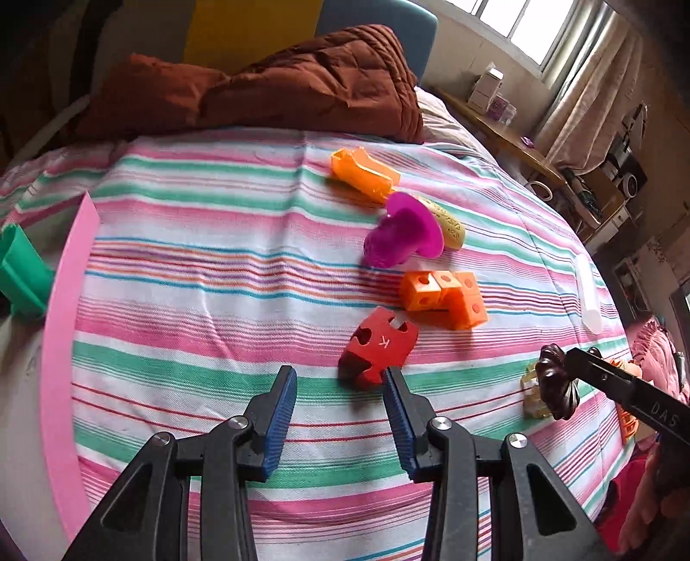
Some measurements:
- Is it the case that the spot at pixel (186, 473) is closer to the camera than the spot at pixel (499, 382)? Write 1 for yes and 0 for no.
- 1
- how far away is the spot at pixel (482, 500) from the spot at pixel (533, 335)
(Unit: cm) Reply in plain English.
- Estimated: 16 cm.
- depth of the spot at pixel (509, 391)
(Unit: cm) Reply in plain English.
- Looks like 16 cm.
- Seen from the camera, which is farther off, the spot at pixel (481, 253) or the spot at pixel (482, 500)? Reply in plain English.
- The more distant is the spot at pixel (481, 253).
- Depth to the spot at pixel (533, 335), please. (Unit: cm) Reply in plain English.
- Its depth is about 20 cm.
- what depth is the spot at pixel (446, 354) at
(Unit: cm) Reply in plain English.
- I'd say 17 cm.
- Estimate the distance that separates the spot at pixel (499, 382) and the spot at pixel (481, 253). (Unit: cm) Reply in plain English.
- Around 13 cm.
